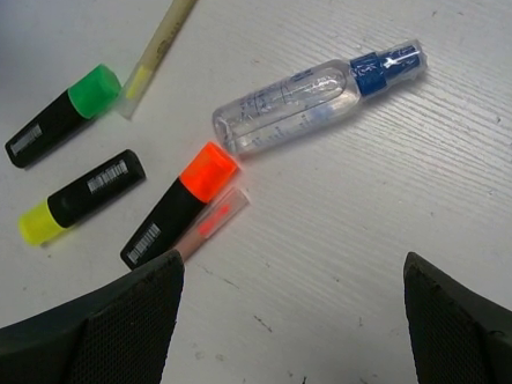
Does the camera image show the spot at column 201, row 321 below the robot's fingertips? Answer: yes
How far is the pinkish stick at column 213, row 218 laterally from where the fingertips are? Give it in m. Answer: left: 0.060 m
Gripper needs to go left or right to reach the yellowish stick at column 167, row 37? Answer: left
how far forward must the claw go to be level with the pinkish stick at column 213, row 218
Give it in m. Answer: ~0.106 m
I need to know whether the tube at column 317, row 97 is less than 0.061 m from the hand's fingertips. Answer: no
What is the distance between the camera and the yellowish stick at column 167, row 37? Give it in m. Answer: ~0.314 m
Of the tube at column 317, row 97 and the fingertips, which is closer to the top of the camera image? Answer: the tube at column 317, row 97
